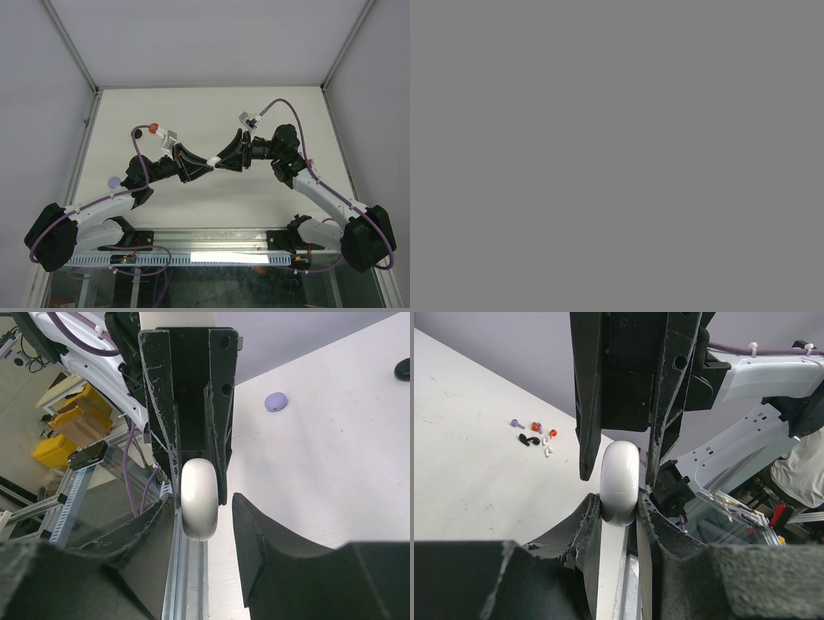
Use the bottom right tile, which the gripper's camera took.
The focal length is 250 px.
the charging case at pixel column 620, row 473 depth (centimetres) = 12
